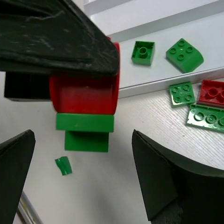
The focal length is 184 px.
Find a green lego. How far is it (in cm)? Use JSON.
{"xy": [84, 122], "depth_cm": 9.3}
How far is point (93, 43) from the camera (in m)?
0.08
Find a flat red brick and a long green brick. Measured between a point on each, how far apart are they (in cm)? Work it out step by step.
Flat red brick: pixel (220, 92), depth ≈ 25.7 cm
Long green brick: pixel (214, 119), depth ≈ 26.3 cm
Difference across the image ≈ 4.0 cm
Depth difference = 26.3 − 25.7 = 0.6 cm
Distance = √(difference across the image² + depth difference²) = √(4.0² + 0.6²) = 4.0 cm
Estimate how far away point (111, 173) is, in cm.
31.2
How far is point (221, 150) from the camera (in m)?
0.26
